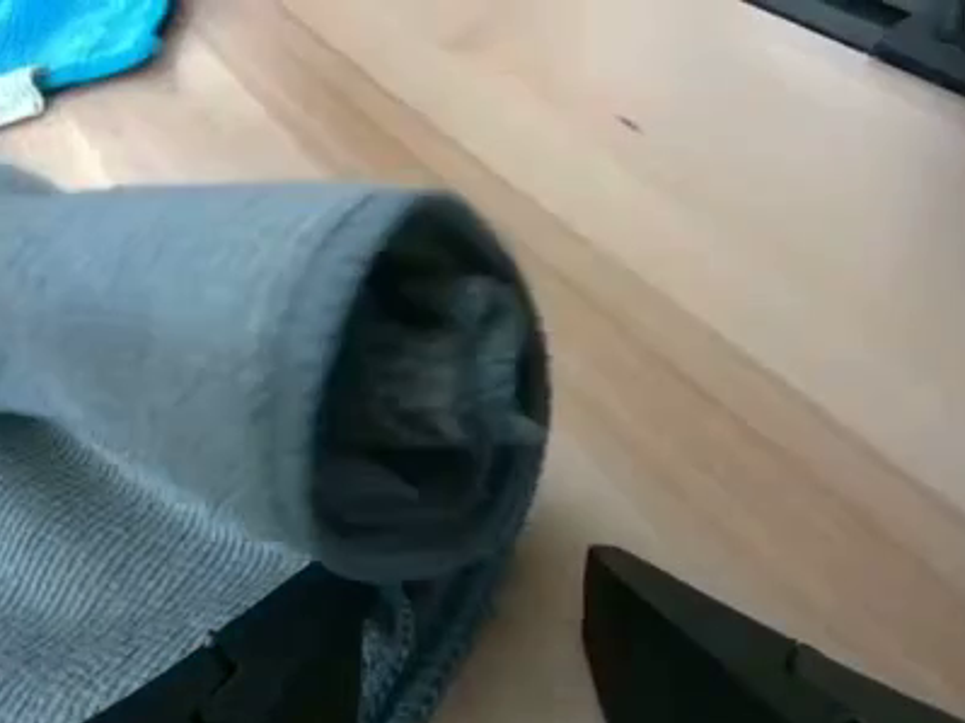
Input: Would you need to add to the small white tag at column 8, row 93's x-coordinate to reach the centre's x?
Output: Yes.
Input: Which side edge, left or right, would the small white tag at column 8, row 93 leave the frame through if it took the longest horizontal path out?
Output: Right.
